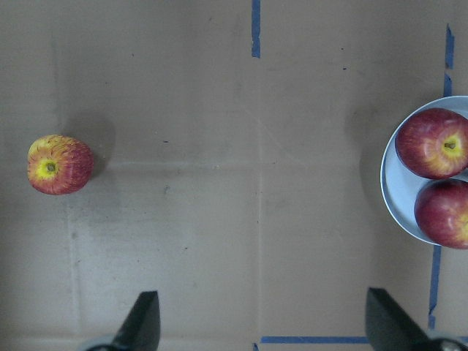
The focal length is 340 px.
the plate located at (x=400, y=186) relative offset (hand frame): 189 millimeters right, 19 millimeters up, 263 millimeters forward
